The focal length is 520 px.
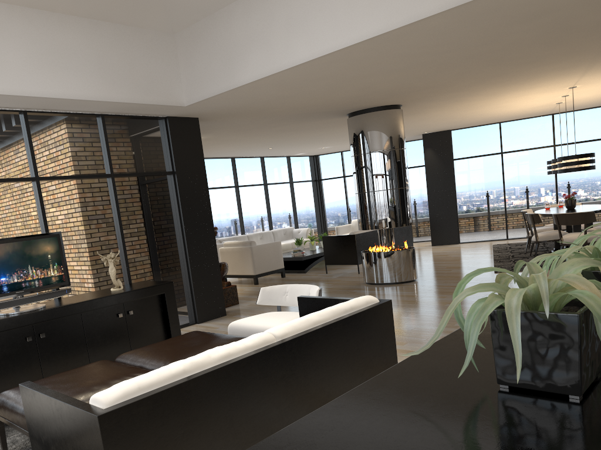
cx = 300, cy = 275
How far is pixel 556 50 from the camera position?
220 inches

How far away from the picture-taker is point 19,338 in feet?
15.7

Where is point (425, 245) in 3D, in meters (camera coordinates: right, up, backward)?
(3.21, 0.75, -13.28)

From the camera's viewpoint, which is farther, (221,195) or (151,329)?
(221,195)

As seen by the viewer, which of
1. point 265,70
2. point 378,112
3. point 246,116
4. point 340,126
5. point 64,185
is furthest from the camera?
point 340,126

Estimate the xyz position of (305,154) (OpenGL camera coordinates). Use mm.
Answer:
(138, 3305, -14294)

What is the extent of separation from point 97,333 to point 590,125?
11045mm

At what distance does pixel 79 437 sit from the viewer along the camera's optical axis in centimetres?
209

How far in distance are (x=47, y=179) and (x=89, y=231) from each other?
2.39 ft

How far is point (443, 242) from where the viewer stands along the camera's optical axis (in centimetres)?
1274

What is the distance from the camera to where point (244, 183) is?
12.9 meters

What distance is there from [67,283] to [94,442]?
12.2ft

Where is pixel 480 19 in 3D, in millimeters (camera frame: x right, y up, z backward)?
(1459, 2069, -4189)

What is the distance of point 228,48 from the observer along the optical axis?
5491 millimetres

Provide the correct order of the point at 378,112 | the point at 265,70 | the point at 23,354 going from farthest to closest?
1. the point at 378,112
2. the point at 265,70
3. the point at 23,354

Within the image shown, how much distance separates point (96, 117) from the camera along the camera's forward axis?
237 inches

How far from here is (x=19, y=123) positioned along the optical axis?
17.8 feet

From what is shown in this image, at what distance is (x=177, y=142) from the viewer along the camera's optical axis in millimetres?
6715

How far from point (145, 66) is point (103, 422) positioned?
487 cm

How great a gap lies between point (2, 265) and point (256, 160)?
899 centimetres

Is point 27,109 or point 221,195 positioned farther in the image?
point 221,195

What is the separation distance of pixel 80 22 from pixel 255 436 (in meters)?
4.74
